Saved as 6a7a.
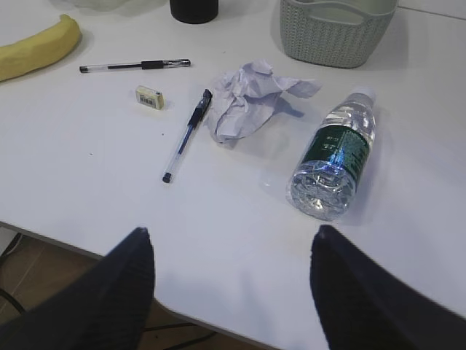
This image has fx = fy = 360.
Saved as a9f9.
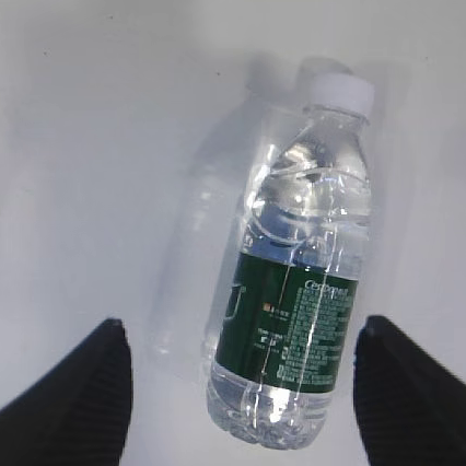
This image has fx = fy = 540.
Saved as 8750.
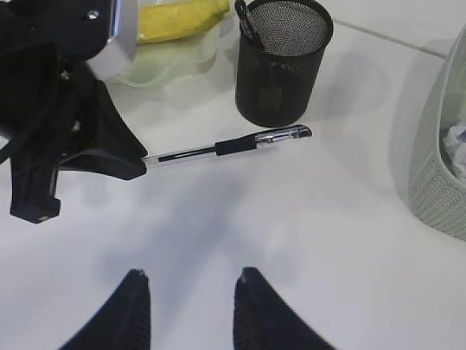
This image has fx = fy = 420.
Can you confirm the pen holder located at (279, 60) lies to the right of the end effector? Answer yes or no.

yes

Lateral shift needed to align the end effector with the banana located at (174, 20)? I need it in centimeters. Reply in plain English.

0.9cm left or so.

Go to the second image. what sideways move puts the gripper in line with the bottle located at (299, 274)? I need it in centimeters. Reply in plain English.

Maybe 2.8cm right.

